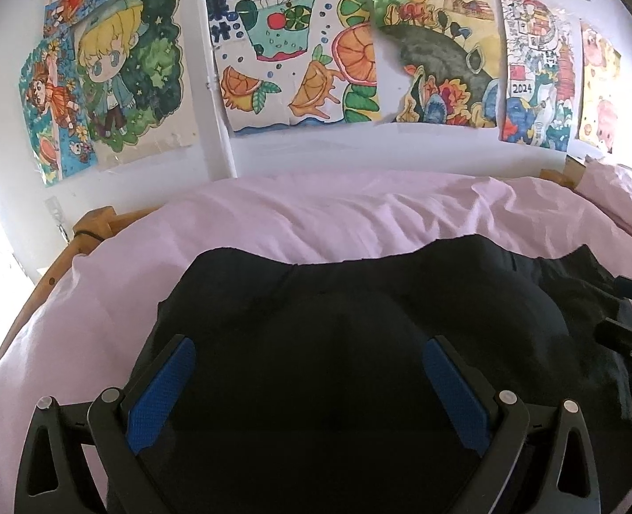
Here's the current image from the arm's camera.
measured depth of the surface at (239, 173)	46.6cm
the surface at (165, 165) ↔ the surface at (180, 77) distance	17.3cm
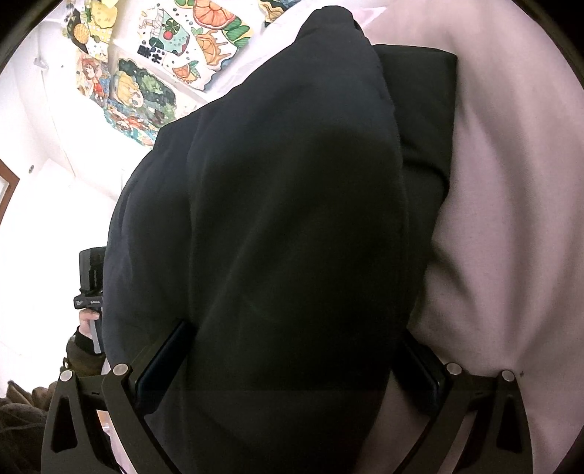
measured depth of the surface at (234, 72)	43.7cm
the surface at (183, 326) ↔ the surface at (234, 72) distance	57.5cm
